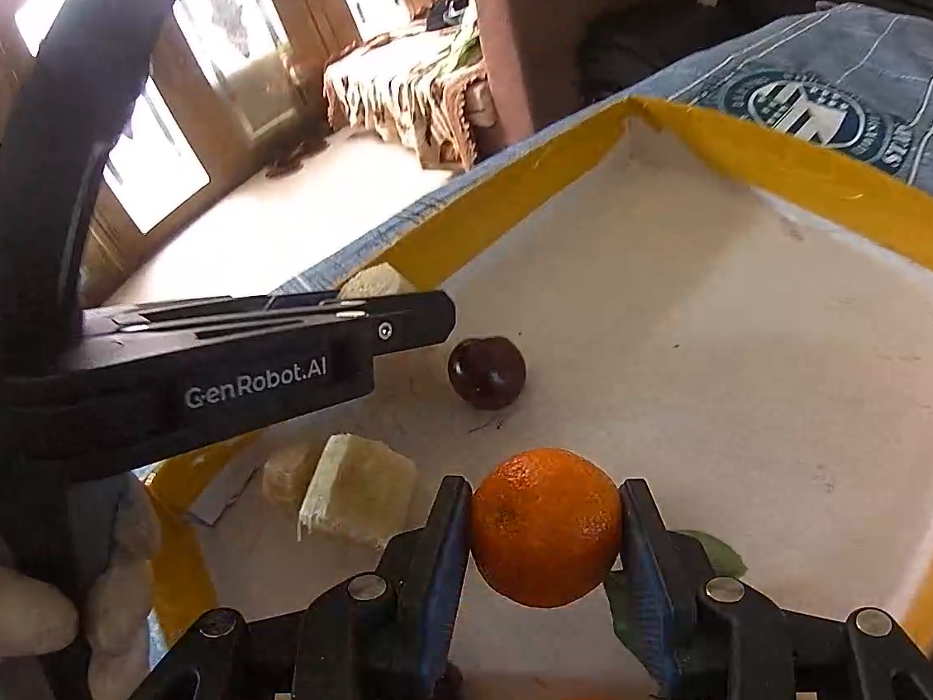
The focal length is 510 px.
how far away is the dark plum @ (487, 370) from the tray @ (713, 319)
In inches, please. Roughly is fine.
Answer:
4
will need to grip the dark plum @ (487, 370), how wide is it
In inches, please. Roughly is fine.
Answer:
1
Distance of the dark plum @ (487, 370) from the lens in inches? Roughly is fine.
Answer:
7
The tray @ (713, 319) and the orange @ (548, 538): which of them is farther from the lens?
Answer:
tray
